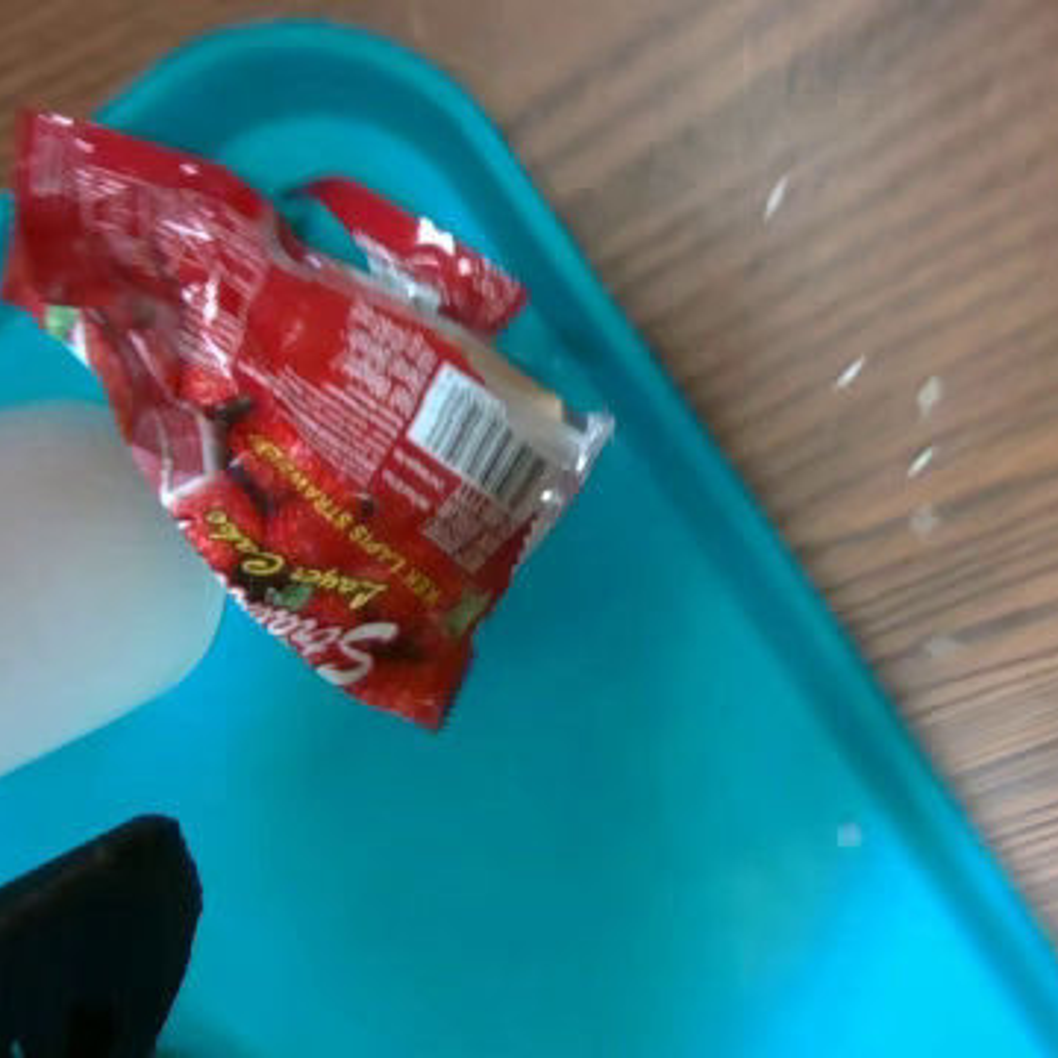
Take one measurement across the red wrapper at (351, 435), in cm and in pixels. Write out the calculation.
Real size ≈ 11.1 cm
Edges: (16, 239), (536, 543)
Size in pixels = √((536 − 16)² + (543 − 239)²) = 602 px
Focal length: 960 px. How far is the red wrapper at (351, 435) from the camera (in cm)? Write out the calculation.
Distance from the camera = focal length × real size ÷ size in pixels = 960 × 11.1 ÷ 602 = 17.7 cm
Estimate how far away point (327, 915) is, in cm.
23.9
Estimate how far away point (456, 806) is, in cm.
23.0
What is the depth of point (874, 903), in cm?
23.2
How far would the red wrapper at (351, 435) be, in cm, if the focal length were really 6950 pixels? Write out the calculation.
Distance from the camera = focal length × real size ÷ size in pixels = 6950 × 11.1 ÷ 602 = 128.1 cm
